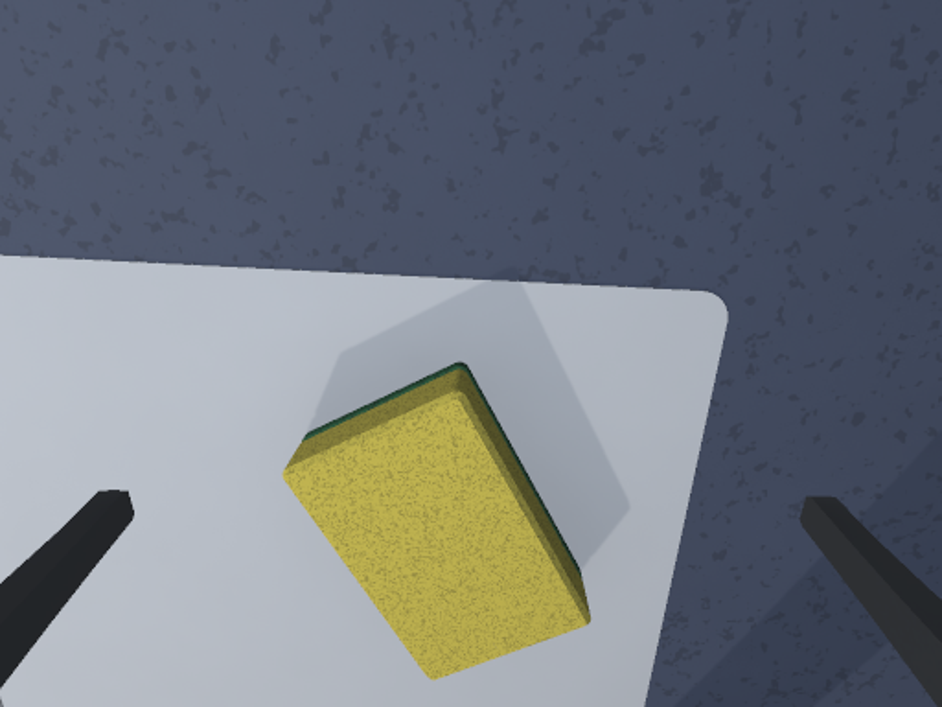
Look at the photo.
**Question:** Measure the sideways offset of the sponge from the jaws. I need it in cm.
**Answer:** left 1 cm

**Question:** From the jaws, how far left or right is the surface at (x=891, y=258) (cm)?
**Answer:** right 14 cm

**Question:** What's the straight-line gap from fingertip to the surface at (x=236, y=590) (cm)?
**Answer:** 19 cm

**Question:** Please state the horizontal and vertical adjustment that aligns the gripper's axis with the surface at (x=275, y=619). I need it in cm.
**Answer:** left 8 cm, down 14 cm

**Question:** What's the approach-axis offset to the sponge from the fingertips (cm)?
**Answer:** 8 cm

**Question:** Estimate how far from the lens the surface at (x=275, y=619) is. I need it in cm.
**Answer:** 24 cm

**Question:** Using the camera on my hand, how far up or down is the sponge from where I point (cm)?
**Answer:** down 7 cm

